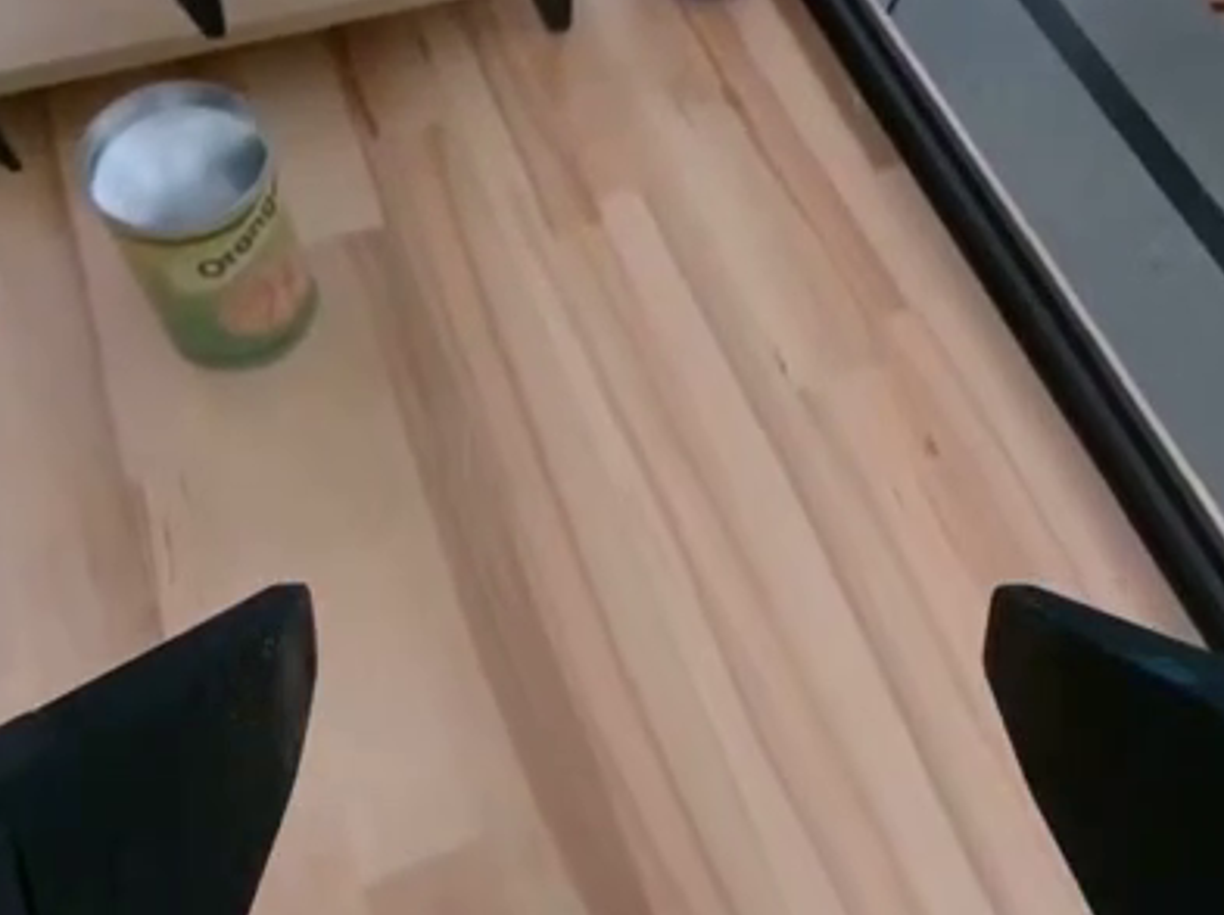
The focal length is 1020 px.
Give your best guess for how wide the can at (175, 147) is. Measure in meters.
0.060 m
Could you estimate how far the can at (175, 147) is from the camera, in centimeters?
36.1 cm
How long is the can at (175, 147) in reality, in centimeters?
11.5 cm
